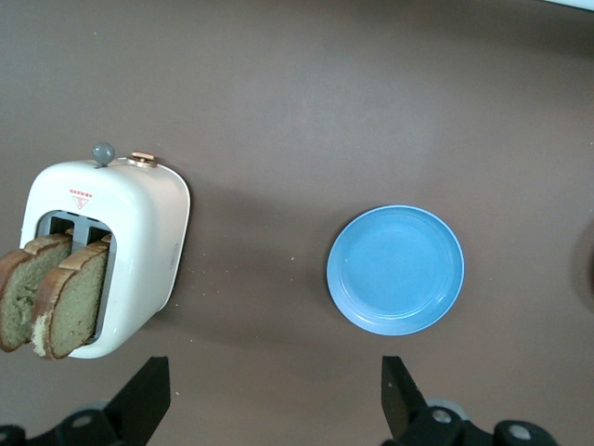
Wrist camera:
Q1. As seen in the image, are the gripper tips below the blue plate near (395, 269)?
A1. yes

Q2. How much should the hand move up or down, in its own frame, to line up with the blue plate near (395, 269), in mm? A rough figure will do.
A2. 36 millimetres down

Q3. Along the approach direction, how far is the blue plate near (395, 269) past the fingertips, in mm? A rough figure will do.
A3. 379 millimetres

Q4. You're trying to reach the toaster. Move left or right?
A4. left

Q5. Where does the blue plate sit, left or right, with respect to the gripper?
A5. right

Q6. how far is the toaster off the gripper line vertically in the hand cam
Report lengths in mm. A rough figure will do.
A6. 26 millimetres up

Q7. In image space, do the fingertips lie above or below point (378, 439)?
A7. above

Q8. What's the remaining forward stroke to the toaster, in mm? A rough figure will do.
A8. 231 millimetres

